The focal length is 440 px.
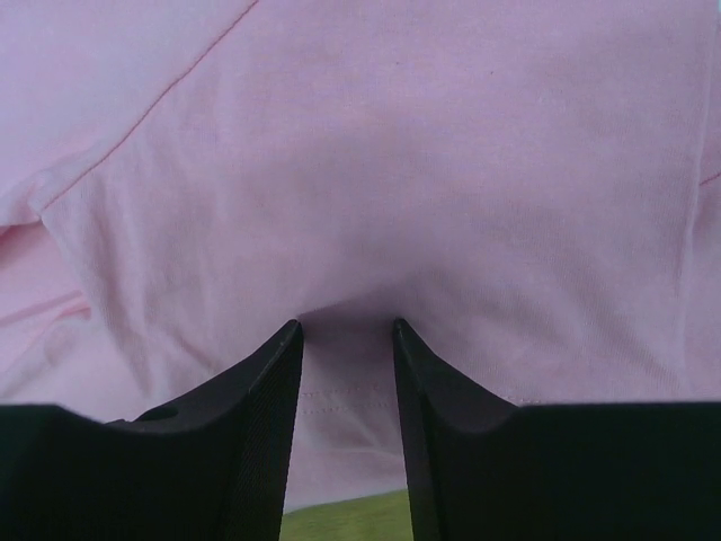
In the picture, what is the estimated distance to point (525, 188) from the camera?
0.449 ft

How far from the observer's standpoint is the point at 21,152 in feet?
0.525

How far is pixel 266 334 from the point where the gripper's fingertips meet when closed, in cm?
3.2

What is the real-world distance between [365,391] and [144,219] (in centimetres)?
10.1

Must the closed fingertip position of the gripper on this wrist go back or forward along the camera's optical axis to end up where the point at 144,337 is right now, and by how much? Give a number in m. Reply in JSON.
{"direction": "forward", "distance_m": 0.019}

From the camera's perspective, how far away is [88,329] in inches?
6.82

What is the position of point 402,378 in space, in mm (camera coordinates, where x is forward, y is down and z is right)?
(122, 29, 11)

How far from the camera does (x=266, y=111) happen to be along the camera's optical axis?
14.3cm

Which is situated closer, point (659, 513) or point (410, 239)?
point (659, 513)

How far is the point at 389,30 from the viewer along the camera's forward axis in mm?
133

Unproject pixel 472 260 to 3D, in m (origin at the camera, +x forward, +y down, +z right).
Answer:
(0.145, -0.004, 0.036)

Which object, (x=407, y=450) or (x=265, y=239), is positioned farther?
(x=265, y=239)

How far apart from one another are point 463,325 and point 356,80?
0.086 meters

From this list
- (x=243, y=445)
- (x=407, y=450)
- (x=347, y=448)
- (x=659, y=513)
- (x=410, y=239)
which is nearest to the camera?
(x=659, y=513)

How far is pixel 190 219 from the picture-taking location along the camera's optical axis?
6.14 inches

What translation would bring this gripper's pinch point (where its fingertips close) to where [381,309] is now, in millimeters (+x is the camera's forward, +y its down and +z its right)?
(4, -7, 12)

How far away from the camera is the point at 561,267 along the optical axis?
14.1cm

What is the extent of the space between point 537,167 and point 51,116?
0.548 feet

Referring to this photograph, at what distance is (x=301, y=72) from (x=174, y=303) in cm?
9.4

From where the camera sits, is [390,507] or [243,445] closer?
[243,445]

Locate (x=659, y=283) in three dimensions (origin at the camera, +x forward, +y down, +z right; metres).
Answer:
(0.137, 0.003, 0.093)

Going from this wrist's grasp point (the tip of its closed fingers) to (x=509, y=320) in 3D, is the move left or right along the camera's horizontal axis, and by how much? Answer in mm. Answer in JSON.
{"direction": "right", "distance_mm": 55}

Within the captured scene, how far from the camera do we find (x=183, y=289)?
16.2cm

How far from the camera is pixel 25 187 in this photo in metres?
0.162

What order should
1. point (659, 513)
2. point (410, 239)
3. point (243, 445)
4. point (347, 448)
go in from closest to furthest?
point (659, 513) < point (243, 445) < point (410, 239) < point (347, 448)

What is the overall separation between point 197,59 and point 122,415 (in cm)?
14.1
